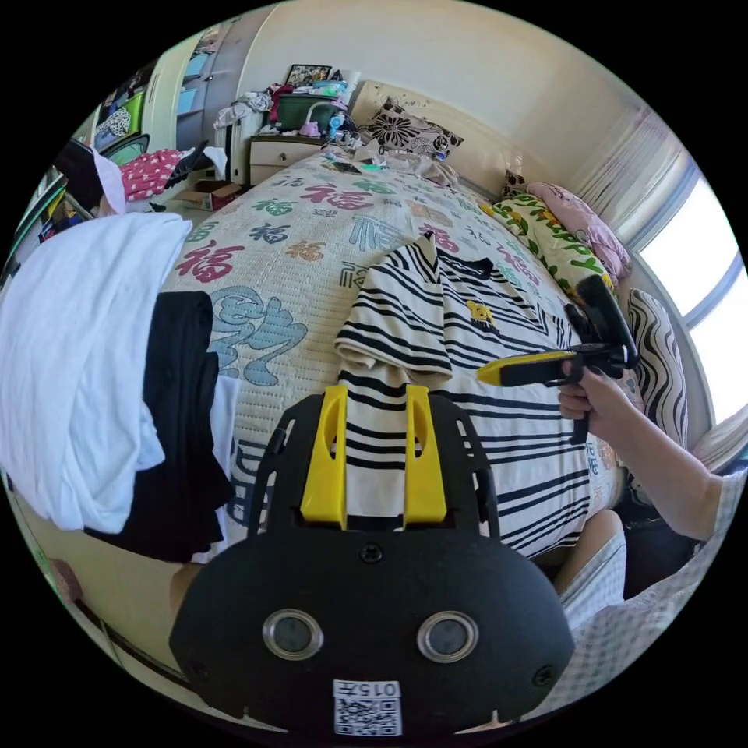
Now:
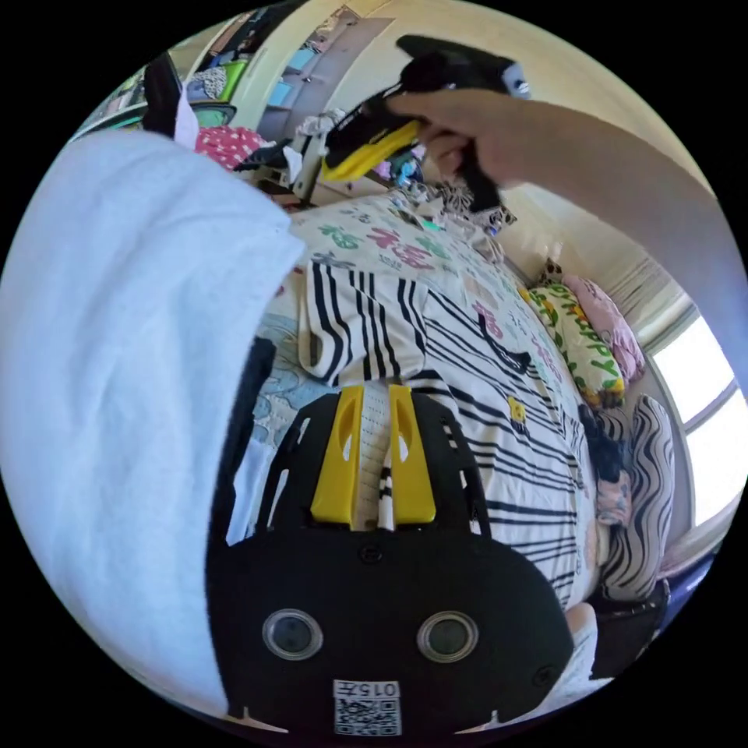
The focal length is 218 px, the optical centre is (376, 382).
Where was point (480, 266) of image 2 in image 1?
[432, 192]
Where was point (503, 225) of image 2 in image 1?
[450, 148]
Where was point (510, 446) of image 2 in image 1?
[473, 343]
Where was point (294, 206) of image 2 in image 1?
[237, 193]
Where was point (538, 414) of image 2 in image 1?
[509, 314]
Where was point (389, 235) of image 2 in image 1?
[324, 189]
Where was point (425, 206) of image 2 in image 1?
[361, 151]
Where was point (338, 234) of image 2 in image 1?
[272, 205]
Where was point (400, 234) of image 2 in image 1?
[336, 184]
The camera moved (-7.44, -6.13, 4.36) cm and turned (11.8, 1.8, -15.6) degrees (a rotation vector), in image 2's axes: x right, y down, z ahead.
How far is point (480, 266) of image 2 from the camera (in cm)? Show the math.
In image 1: (432, 192)
Lens distortion: too large to triangulate
Depth by eye: about 100.6 cm
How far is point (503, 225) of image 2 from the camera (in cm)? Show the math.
In image 1: (450, 148)
Lens distortion: too large to triangulate
Depth by eye: about 134.8 cm
